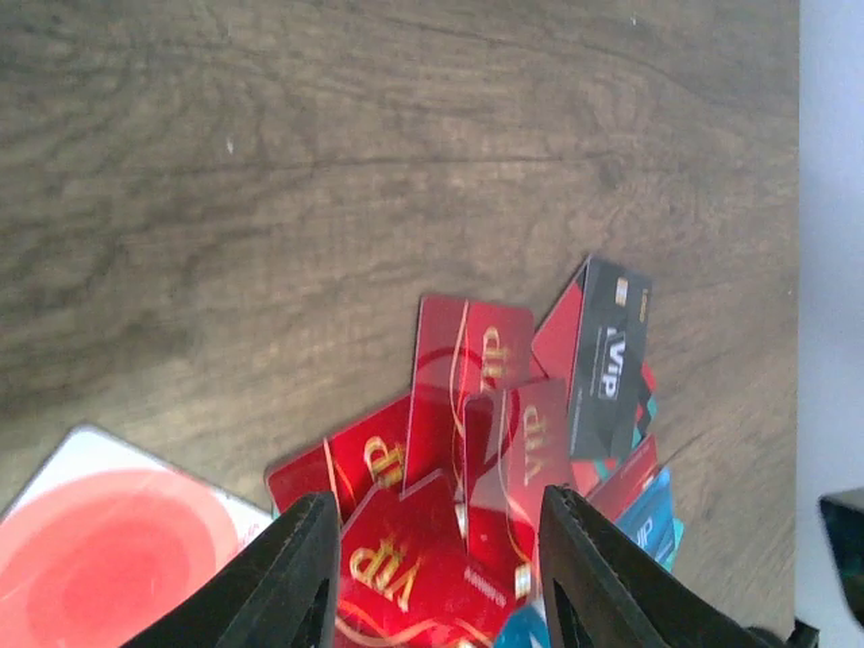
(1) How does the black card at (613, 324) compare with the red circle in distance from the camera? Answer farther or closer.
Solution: Farther.
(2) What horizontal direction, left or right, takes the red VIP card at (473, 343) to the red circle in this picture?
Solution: Left.
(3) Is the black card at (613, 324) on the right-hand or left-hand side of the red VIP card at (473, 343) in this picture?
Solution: Right.
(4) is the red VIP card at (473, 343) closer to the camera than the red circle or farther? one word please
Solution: Farther.
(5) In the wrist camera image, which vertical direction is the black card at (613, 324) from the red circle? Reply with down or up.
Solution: Up.
